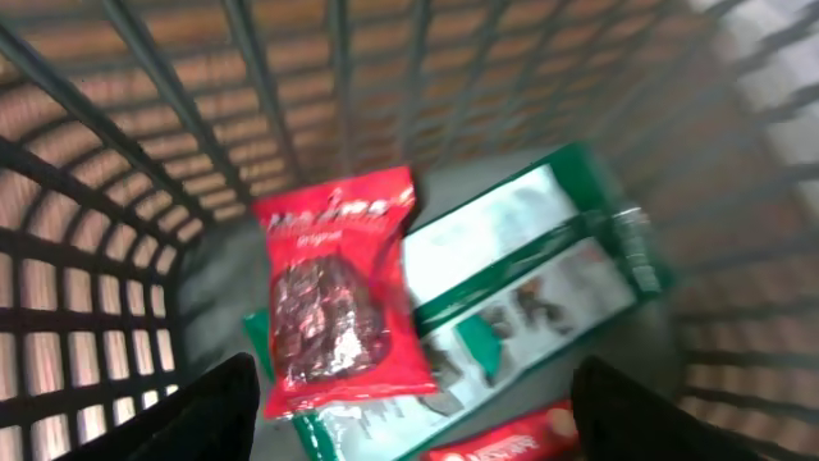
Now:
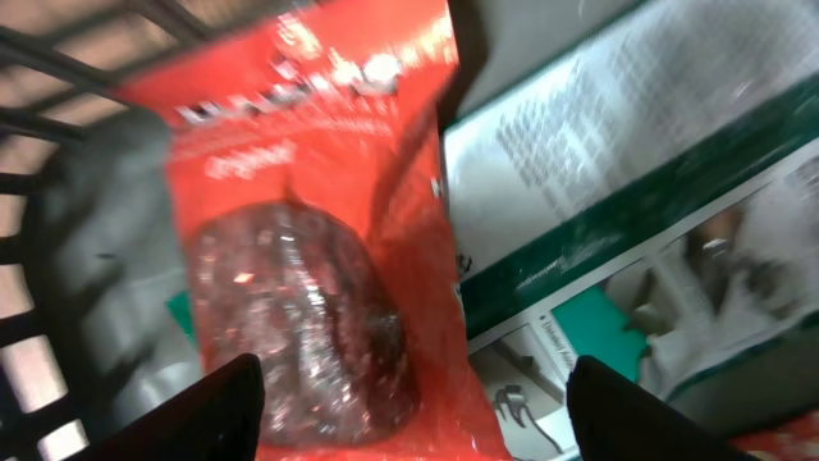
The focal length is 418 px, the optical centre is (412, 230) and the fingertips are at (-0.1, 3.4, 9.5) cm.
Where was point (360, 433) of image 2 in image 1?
[359, 369]
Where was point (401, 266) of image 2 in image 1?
[384, 294]
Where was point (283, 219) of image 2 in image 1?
[334, 263]
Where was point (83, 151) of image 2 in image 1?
[211, 233]
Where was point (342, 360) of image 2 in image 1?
[357, 330]
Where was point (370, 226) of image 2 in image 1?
[371, 273]
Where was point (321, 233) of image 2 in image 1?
[352, 271]
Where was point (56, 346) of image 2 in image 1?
[172, 339]
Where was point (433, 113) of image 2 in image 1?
[400, 227]
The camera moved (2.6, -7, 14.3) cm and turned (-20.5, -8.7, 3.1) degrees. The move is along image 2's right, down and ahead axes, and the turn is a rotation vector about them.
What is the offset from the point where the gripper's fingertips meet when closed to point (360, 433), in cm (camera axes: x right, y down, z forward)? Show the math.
Same point in image 1: (359, 369)
Lens distortion: small
With the camera's turn undone = (359, 369) rotated by (20.5, 8.7, -3.1) degrees = (428, 215)
Parallax in y = 215 - 433 = -218 px
Pixels from centre = 215 - 230 = -15 px
Depth = (focal length * move down - pixels from centre * move ahead) / parallax = (418 * (-7) - (-15) * 14.3) / (-218) = (-2926 - (-214.5)) / (-218) = -2711.5 / (-218) = 12.4 cm
Right of the camera = (x - centre x) * depth / focal length = (360 - 412) * 12.4 / 418 = -1.5 cm
Down from the camera = (y - centre y) * depth / focal length = (433 - 230) * 12.4 / 418 = 6.0 cm
From the fingertips = (right, down, depth) - fingertips = (-1.5, 6.0, 12.4) - (-0.1, 3.4, 9.5) = (-1.4, 2.6, 2.9) cm
Between the fingers? no
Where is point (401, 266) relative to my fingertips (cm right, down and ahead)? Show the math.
Same point in image 1: (384, 294)
Lens distortion: small
With the camera's turn undone = (384, 294) rotated by (20.5, 8.7, -3.1) degrees = (448, 142)
Parallax in y = 142 - 266 = -124 px
Pixels from centre = 142 - 230 = -88 px
Depth = (focal length * move down - pixels from centre * move ahead) / parallax = (418 * (-7) - (-88) * 14.3) / (-124) = (-2926 - (-1258.4)) / (-124) = -1667.6 / (-124) = 13.4 cm
Right of the camera = (x - centre x) * depth / focal length = (401 - 412) * 13.4 / 418 = -0.4 cm
Down from the camera = (y - centre y) * depth / focal length = (266 - 230) * 13.4 / 418 = 1.2 cm
From the fingertips = (right, down, depth) - fingertips = (-0.4, 1.2, 13.4) - (-0.1, 3.4, 9.5) = (-0.3, -2.2, 3.9) cm
Between the fingers? no
